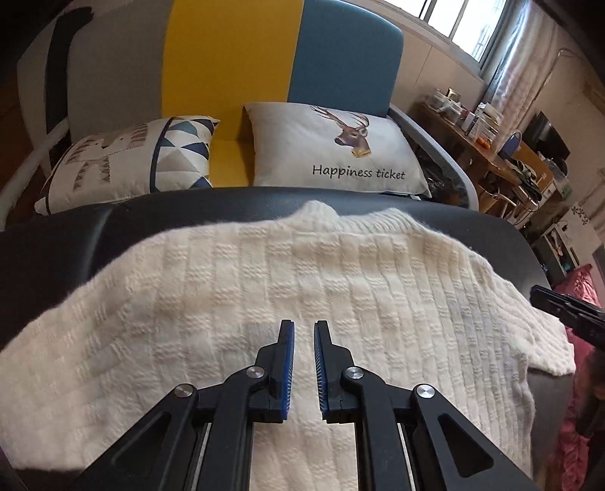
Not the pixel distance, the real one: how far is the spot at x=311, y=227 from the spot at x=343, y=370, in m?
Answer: about 0.138 m
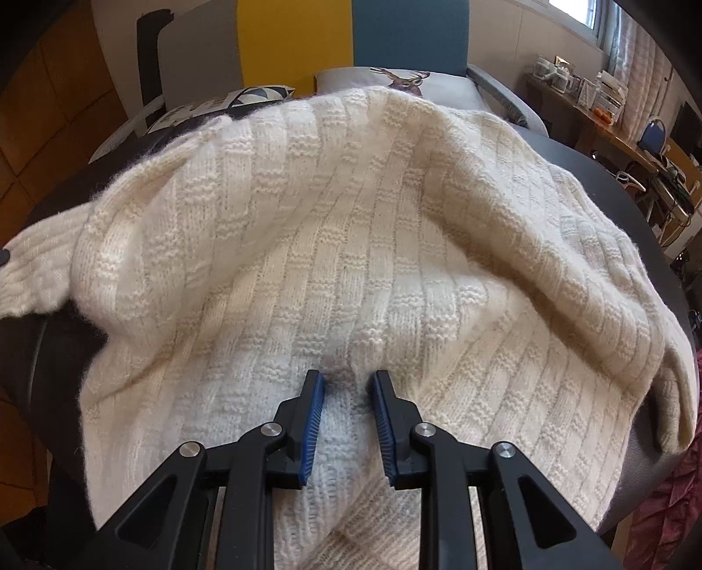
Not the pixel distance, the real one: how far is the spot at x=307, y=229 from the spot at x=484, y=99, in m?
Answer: about 0.776 m
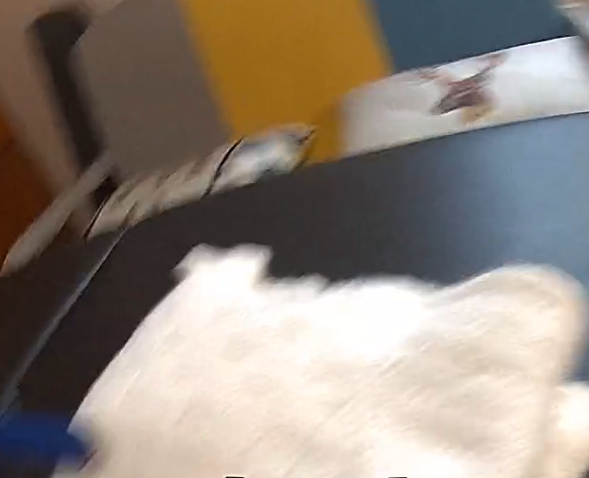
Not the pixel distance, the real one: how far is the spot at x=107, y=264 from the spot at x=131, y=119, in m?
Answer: about 0.766 m
